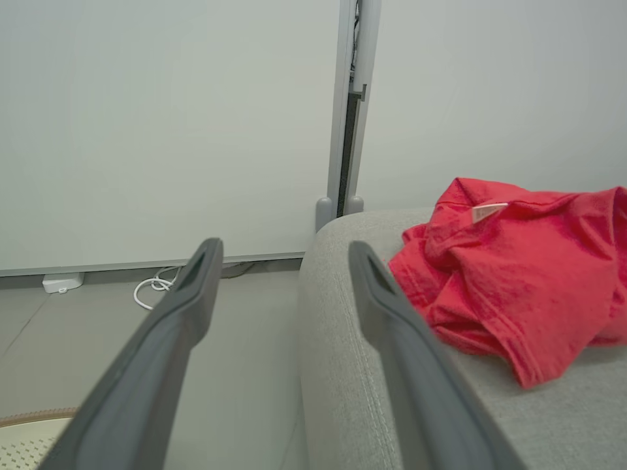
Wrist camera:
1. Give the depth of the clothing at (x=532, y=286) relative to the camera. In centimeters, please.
23.5 cm
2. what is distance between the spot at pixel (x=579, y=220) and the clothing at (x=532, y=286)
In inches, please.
3.1 in
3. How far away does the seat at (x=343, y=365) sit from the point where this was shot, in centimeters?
30.3 cm
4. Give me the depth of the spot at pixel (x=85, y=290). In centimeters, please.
79.6 cm
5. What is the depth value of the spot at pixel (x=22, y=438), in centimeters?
38.4 cm
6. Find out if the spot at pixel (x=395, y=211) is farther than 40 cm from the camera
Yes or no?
Yes
